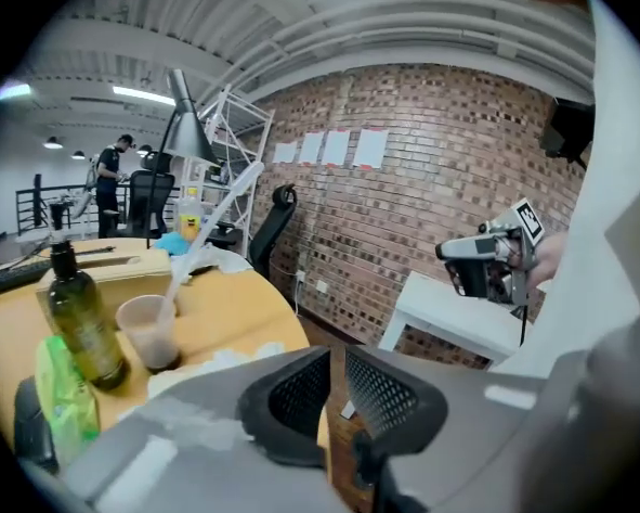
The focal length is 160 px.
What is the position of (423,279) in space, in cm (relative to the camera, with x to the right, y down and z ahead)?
(58.0, 12.5, 80.9)

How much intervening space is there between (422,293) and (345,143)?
1199 millimetres

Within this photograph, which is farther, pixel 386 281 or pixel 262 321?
pixel 386 281

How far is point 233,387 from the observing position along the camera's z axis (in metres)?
0.054

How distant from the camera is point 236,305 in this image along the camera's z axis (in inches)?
12.32

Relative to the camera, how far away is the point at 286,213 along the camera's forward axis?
3.267ft

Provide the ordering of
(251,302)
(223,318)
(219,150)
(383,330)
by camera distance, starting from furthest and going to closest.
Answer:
1. (219,150)
2. (383,330)
3. (251,302)
4. (223,318)

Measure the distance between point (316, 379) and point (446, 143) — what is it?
1297 mm

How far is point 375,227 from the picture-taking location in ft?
3.537

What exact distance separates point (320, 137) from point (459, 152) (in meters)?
1.095

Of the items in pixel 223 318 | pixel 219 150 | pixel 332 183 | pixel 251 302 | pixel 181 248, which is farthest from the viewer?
pixel 219 150

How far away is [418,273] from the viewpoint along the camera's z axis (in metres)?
0.911

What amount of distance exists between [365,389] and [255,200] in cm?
209.4

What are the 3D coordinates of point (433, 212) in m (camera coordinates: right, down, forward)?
(0.686, -0.278, 0.851)

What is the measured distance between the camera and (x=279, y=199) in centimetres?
111.4

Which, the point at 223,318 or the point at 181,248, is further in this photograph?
the point at 181,248

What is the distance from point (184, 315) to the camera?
9.42 inches

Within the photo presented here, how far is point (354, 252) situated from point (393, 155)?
0.736m

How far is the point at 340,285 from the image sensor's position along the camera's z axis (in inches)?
50.18

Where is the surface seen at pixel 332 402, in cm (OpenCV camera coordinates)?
(6.5, 89.1, 78.8)

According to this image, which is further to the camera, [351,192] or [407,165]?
[351,192]

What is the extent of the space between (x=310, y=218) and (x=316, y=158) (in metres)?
0.529

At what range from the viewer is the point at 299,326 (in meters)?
0.300
